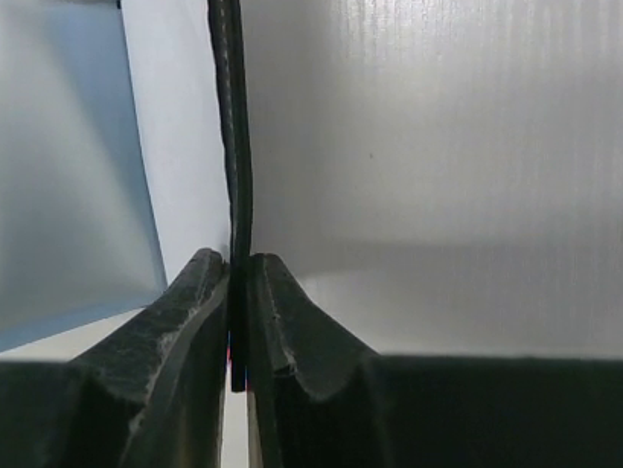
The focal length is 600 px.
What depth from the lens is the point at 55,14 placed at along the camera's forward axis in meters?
0.151

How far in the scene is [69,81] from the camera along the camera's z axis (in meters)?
0.154

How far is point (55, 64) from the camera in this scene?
0.496 feet

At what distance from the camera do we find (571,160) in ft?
0.530

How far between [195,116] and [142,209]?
41mm

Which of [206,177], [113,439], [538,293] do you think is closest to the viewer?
[113,439]

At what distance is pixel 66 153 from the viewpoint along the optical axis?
0.157 m

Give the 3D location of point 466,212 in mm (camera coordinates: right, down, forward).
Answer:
(43, -6, 171)

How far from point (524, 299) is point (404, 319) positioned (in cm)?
3.4

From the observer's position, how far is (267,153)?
0.180 meters

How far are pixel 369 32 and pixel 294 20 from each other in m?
0.022

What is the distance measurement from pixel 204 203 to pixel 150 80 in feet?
0.126

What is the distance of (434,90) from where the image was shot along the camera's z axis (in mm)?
164

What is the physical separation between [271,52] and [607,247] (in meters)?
0.105

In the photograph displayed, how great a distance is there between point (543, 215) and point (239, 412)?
0.382 feet

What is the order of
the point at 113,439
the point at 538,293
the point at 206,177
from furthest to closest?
the point at 538,293, the point at 206,177, the point at 113,439

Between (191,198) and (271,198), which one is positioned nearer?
(191,198)

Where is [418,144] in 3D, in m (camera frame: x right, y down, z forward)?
(0.029, -0.025, 0.169)

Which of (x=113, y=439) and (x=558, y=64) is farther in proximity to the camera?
(x=558, y=64)

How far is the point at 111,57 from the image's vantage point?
16.1 centimetres

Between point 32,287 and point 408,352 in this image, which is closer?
point 32,287

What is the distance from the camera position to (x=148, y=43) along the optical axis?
0.500 ft

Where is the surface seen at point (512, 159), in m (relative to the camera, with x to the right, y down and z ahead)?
(0.053, -0.020, 0.165)
